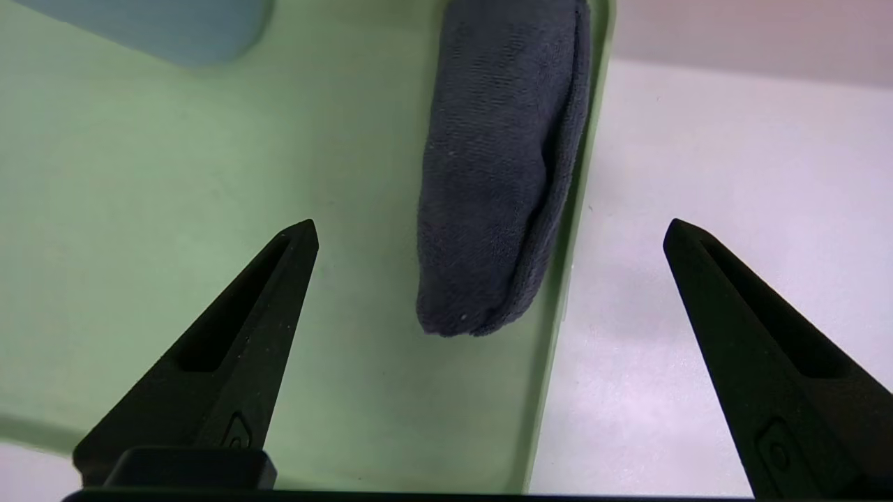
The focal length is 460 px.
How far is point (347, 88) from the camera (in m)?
0.21
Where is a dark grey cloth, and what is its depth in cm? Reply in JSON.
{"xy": [510, 107], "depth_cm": 14.8}
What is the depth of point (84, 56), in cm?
21.9
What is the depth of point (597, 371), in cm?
20.5
